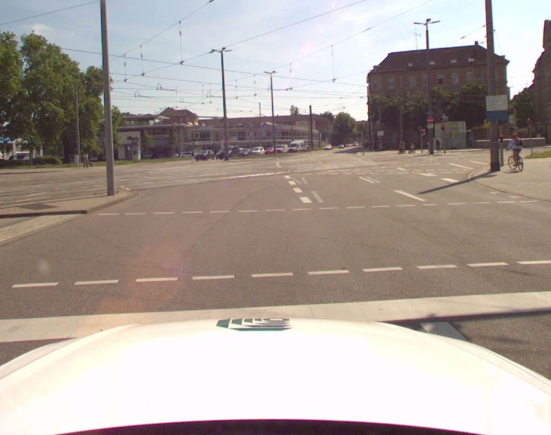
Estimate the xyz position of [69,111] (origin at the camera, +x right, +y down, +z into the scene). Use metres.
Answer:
(-30.47, -15.34, 62.69)

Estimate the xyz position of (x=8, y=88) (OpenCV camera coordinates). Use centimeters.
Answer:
(-3585, -1680, 5593)

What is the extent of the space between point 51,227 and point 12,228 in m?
0.76

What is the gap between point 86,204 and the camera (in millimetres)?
11958

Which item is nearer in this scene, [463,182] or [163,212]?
[163,212]

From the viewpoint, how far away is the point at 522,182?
17125 millimetres

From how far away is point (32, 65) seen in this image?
61.7 m

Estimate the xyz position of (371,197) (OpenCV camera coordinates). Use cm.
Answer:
(288, -66, 1394)

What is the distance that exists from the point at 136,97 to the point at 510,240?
88.1 feet

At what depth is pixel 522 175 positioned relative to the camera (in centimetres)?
1965

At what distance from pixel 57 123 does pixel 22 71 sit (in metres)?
8.77

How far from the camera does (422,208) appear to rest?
451 inches

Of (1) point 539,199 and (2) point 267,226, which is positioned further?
(1) point 539,199

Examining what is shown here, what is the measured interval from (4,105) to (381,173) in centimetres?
5380

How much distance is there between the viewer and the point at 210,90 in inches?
1438

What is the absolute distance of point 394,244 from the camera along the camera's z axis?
7.14 metres

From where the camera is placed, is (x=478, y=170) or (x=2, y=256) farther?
(x=478, y=170)

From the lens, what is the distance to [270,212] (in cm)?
1112

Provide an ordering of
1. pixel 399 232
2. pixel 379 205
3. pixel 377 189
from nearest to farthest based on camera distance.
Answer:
pixel 399 232
pixel 379 205
pixel 377 189

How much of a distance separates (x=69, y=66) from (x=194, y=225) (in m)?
70.5

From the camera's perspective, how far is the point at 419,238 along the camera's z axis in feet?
25.3

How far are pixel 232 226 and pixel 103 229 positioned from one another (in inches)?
101

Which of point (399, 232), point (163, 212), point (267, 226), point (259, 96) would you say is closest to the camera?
point (399, 232)
